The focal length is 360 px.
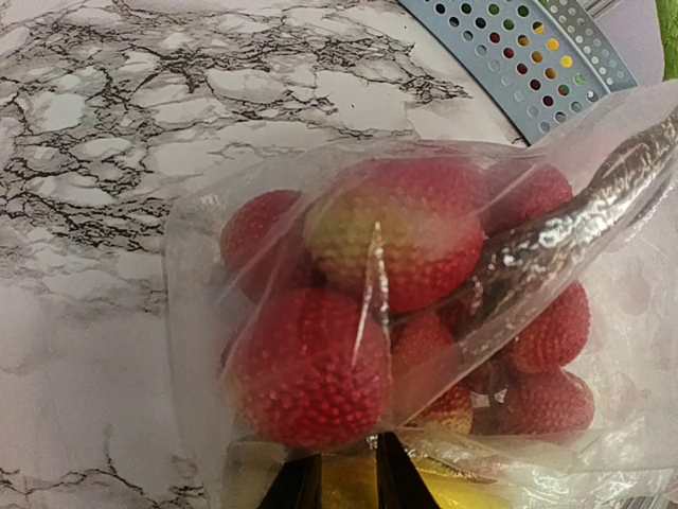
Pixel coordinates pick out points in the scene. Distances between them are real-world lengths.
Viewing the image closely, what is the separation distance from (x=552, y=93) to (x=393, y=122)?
12.6cm

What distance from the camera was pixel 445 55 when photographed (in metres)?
0.238

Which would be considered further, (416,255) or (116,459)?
(116,459)

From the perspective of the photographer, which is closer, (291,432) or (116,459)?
(291,432)

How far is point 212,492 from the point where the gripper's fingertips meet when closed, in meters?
0.060

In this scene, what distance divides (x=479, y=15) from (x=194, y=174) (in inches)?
8.61

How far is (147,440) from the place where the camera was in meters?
0.103

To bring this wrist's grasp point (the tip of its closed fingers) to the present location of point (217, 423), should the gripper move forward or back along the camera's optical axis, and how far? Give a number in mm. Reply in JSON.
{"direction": "forward", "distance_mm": 19}

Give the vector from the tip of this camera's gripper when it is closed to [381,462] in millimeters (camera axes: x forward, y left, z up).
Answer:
(-15, -8, 4)

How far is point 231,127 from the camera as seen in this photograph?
148 millimetres

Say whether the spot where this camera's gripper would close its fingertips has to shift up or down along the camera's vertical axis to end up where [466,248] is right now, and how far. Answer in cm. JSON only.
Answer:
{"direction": "up", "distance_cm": 5.6}

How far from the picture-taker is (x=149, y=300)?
0.383 feet

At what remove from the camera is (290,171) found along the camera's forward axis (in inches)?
5.97

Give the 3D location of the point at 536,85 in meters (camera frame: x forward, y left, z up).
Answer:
(0.208, -0.136, 0.125)

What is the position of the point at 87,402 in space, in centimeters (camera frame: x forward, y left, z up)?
(9.7, 9.1, -4.9)

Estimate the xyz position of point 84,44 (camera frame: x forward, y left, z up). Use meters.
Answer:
(0.124, 0.132, 0.110)

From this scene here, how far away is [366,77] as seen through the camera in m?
0.192

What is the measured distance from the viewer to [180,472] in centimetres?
10.4

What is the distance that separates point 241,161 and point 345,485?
12.9 centimetres

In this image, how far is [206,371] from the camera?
4.56 inches

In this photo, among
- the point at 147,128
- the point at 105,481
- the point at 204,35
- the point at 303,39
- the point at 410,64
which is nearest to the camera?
the point at 105,481

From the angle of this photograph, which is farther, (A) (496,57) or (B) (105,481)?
(A) (496,57)

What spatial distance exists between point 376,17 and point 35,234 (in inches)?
9.72

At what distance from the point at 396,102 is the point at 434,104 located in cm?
3.2

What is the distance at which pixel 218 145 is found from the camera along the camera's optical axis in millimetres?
144

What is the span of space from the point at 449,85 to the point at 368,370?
227 millimetres

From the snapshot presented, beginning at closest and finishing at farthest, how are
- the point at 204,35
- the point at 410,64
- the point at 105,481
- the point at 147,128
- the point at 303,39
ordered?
the point at 105,481
the point at 147,128
the point at 204,35
the point at 303,39
the point at 410,64
